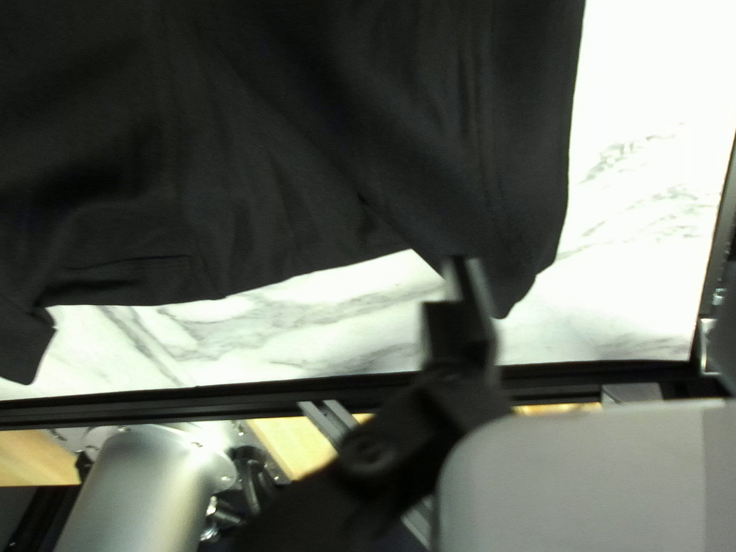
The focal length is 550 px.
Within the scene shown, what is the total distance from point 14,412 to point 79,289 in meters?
0.185

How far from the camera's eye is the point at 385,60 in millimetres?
206

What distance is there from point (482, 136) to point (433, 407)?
14.6cm

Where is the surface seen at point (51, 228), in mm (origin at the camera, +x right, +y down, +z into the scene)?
(-154, -23, 268)

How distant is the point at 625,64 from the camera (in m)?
0.201

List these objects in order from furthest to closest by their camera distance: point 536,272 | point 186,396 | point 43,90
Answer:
point 186,396, point 536,272, point 43,90

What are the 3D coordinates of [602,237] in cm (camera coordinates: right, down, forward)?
(10.8, -1.8, 25.6)

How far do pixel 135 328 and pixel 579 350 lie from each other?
26.7cm

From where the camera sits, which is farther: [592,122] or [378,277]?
[378,277]

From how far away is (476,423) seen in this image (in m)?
0.090

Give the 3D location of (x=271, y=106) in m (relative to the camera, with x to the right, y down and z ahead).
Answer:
(-0.039, -0.068, 0.224)

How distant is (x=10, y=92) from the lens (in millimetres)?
228

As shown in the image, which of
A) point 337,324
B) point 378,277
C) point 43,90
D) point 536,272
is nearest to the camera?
point 43,90

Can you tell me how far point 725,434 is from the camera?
0.073 m

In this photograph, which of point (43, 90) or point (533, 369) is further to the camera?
point (533, 369)

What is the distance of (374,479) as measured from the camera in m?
0.091

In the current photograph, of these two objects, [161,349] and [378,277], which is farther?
[161,349]

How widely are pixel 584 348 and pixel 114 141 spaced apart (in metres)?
0.263

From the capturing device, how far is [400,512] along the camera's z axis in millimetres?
100

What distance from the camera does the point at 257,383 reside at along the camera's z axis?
1.221 feet

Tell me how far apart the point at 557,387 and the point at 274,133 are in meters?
0.216

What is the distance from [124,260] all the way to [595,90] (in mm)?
239

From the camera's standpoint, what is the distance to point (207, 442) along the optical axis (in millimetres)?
440
